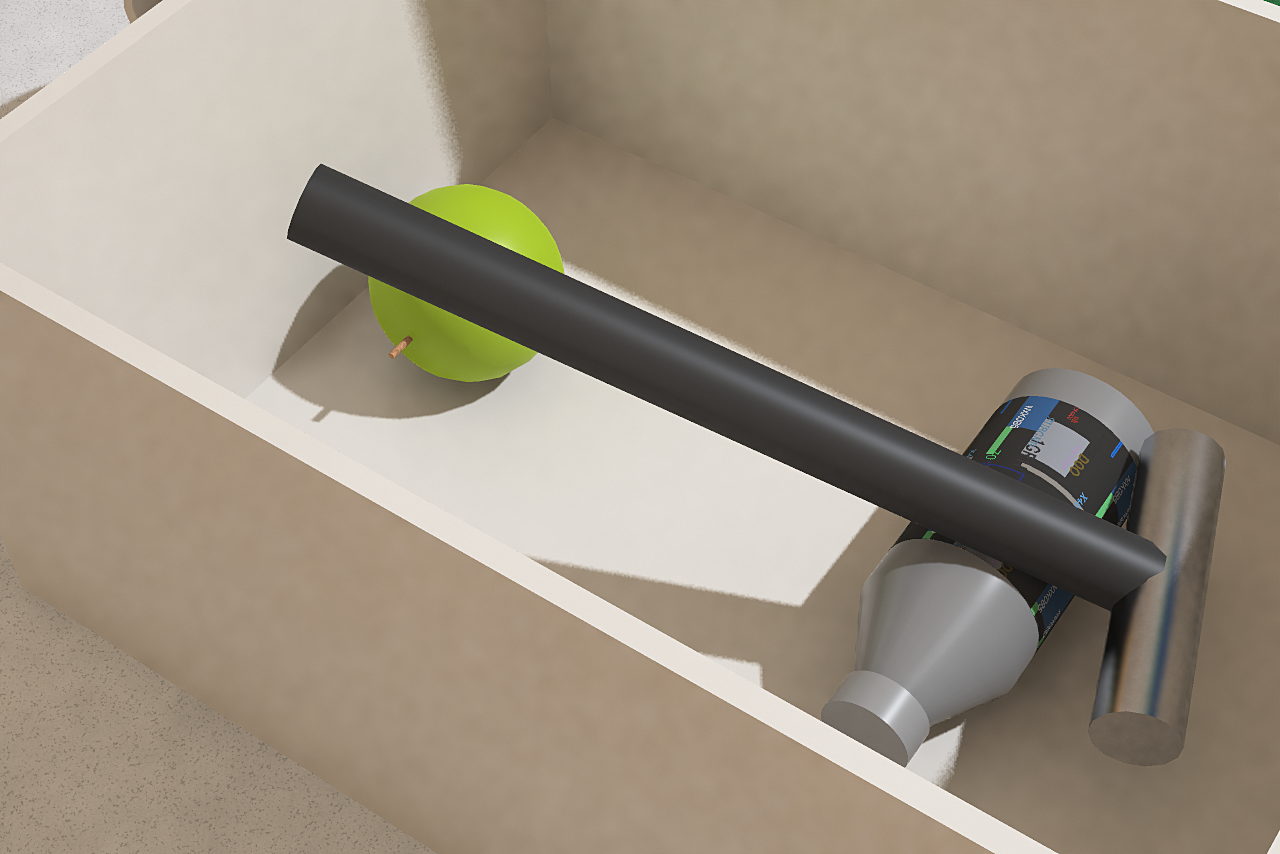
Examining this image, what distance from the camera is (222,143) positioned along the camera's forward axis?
651 mm

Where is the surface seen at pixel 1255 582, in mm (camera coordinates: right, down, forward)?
(205, 52, 666)

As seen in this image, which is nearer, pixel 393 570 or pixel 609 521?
pixel 393 570

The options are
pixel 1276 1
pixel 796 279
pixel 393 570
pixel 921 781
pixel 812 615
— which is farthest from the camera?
pixel 1276 1

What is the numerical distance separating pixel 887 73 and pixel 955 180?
0.05 meters

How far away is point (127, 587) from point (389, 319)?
0.455ft

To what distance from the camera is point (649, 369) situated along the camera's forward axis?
0.59 m

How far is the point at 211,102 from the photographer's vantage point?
638mm

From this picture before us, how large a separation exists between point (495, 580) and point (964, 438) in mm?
285

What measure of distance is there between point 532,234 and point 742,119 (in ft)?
0.37

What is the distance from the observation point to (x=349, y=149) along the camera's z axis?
714 millimetres

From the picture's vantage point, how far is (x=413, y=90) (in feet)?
2.40

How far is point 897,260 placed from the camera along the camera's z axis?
2.493 ft

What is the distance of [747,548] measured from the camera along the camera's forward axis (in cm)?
67.8

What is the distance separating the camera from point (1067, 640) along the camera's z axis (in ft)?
2.14

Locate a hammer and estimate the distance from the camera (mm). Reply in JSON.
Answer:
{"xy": [839, 447], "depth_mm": 590}

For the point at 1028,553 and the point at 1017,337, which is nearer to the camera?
the point at 1028,553

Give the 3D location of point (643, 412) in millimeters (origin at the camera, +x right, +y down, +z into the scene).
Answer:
(1, -5, 719)
